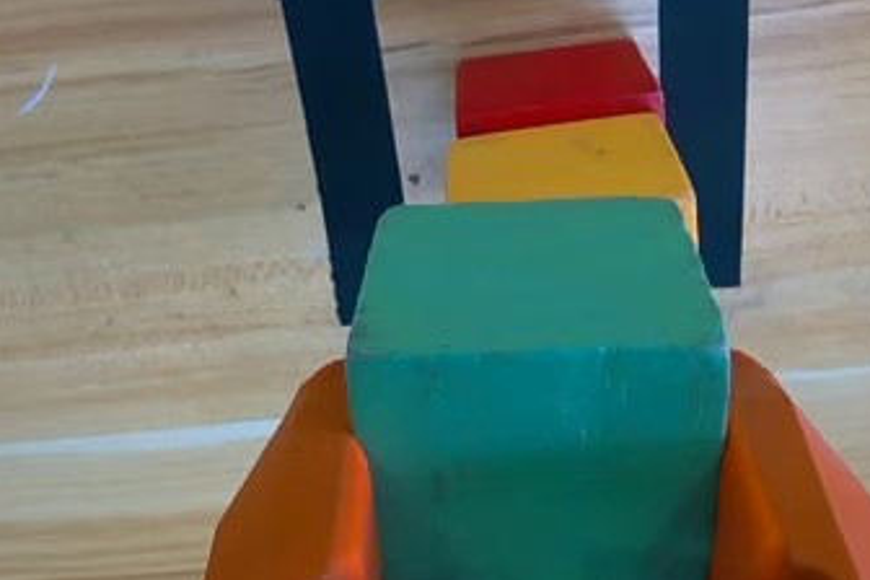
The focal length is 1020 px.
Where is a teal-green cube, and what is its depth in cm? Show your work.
Location: (537, 363)
Edge pixels: (353, 411), (726, 411)
Size in the image = 726 - 353 = 373 px
Actual size ≈ 4.1 cm
Distance from the camera = focal length · actual size / size in the image = 1020 · 4.1 / 373 = 11.2 cm
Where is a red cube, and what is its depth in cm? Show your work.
Location: (602, 78)
Edge pixels: (456, 96), (654, 77)
Size in the image = √((654 - 456)² + (96 - 77)²) = 199 px
Actual size ≈ 4.0 cm
Distance from the camera = focal length · actual size / size in the image = 1020 · 4.0 / 199 = 20.5 cm
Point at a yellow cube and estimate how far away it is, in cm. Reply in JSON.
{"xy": [622, 156], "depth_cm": 17.7}
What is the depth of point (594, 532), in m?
0.12
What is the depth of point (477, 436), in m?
0.11
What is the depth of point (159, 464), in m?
0.28
